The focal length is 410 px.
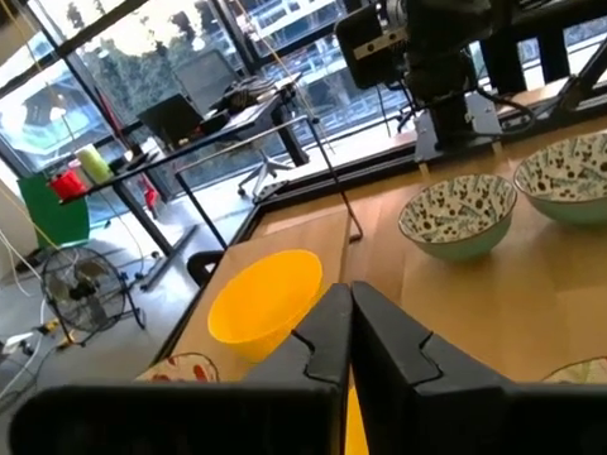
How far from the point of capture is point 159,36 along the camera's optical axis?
10.487ft

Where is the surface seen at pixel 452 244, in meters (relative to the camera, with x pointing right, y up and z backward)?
(0.149, -0.017, -0.406)

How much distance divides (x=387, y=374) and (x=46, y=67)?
428.7cm

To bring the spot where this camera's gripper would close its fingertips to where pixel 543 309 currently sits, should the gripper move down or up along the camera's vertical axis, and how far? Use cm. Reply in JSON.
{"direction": "down", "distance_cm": 5.0}

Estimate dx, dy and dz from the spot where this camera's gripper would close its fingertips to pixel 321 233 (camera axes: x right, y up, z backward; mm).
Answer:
(12, 13, -427)

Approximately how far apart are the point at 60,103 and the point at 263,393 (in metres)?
4.351

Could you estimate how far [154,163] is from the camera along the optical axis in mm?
2296

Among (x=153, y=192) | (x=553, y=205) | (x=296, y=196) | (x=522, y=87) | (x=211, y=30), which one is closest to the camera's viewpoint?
(x=553, y=205)

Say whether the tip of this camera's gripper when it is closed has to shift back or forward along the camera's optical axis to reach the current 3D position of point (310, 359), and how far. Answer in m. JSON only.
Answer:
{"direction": "back", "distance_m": 0.045}

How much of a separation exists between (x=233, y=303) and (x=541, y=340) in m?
0.281

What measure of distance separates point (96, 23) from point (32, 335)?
2411mm

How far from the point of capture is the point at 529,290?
36.6 centimetres

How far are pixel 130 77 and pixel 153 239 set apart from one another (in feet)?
4.537

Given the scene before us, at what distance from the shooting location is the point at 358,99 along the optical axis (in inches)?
121.88

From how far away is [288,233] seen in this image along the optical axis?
0.576 meters

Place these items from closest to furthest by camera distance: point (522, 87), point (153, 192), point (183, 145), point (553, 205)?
point (553, 205) → point (522, 87) → point (183, 145) → point (153, 192)

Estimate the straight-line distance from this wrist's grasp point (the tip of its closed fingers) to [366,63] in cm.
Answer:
32.6

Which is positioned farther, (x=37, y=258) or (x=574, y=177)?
(x=37, y=258)

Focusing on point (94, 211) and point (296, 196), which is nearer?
point (296, 196)

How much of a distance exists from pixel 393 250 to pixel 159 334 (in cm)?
206.9

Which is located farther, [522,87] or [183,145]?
[183,145]

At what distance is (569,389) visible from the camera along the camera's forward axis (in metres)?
0.034

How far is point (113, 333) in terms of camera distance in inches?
100.38

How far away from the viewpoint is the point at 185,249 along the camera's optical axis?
123.99 inches

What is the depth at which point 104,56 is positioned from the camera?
11.024ft

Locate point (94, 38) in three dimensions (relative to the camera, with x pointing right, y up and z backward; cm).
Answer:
(-167.6, 151.4, -330.1)

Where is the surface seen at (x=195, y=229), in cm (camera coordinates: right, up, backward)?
(-88.5, -1.6, -337.7)
